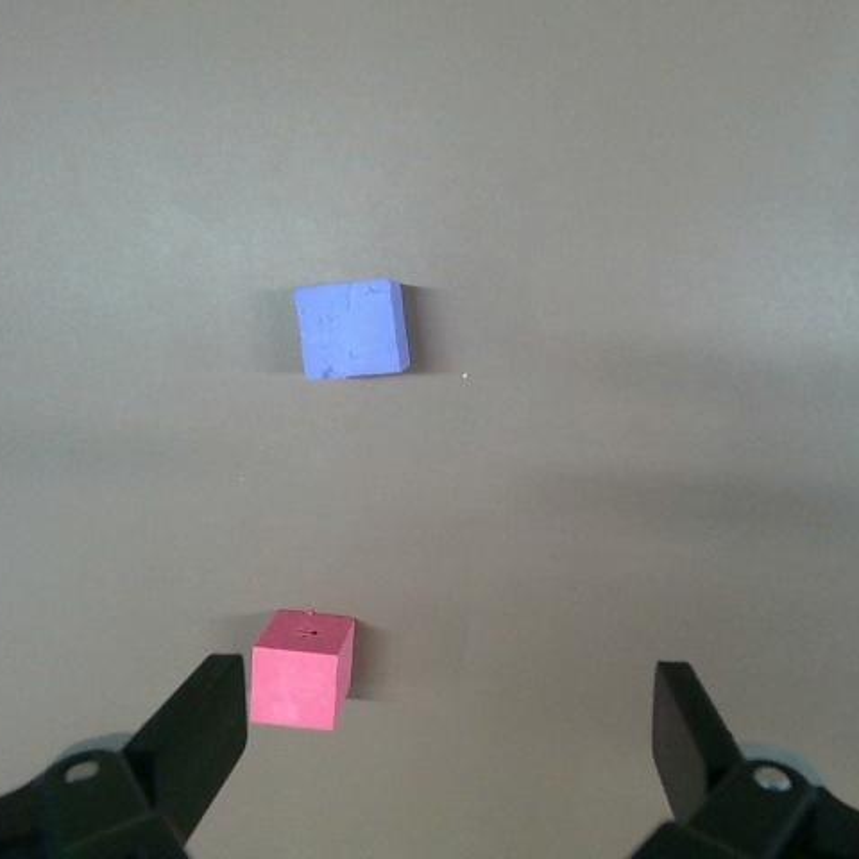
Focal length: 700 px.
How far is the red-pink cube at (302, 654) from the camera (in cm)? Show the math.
Physical span ≈ 8.4 cm
Endpoints: (295, 728), (307, 610)
Span in the image = √((307 − 295)² + (728 − 610)²) = 119 px
Distance from the camera = focal length × physical span / span in the image = 700 × 8.4 / 119 = 49.4 cm
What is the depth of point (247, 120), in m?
0.472
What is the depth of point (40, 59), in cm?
46.4
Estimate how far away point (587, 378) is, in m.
0.505
